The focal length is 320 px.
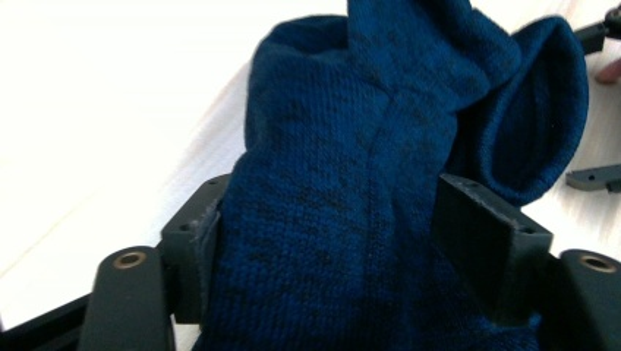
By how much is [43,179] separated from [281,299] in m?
0.177

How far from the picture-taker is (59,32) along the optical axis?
211mm

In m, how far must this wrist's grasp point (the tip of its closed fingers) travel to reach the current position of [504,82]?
0.120

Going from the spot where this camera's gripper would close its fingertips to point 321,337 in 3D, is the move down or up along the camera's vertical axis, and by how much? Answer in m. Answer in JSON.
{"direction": "down", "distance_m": 0.033}

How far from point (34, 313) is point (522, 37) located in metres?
0.289

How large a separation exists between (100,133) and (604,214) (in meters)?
0.324

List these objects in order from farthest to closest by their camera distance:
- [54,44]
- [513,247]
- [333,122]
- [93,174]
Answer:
[54,44] → [93,174] → [333,122] → [513,247]

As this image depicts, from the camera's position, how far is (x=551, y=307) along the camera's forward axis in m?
0.063

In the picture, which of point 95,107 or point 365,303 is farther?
point 95,107

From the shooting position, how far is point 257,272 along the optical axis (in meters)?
0.076

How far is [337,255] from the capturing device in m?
0.084

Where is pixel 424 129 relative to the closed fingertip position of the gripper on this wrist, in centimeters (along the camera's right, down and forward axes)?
(4.1, -2.7, 2.9)

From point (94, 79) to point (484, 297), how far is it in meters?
0.237

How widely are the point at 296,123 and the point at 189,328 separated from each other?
0.127m

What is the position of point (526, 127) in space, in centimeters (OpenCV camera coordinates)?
(12.4, -2.7, 17.9)

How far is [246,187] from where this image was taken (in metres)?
0.084

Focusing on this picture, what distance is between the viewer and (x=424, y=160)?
140 millimetres

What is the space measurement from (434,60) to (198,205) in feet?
0.425

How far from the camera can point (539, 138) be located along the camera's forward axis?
175 millimetres

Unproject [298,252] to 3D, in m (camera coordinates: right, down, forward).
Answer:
(-0.003, 0.019, 0.080)

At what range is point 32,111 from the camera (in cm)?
18.9

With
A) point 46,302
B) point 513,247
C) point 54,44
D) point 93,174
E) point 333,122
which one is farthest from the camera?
point 54,44

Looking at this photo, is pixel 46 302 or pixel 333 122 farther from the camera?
pixel 46 302

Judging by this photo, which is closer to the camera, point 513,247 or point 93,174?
point 513,247

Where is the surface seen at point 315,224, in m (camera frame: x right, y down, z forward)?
(0.002, 0.013, 0.083)

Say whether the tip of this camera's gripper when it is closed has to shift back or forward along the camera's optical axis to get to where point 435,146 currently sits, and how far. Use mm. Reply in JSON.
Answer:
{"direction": "forward", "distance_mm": 36}

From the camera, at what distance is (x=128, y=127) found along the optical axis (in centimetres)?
19.2
